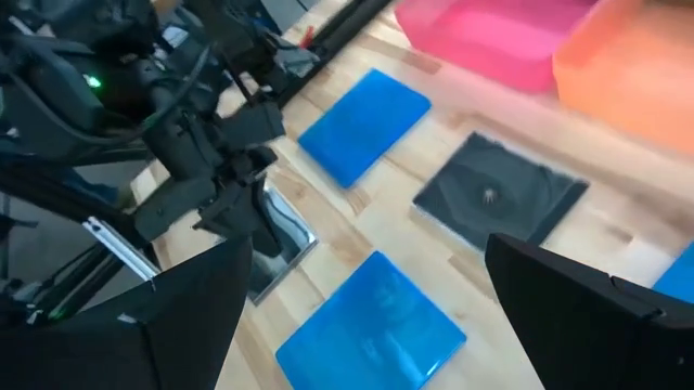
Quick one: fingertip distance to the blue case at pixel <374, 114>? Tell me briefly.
roughly 439 mm
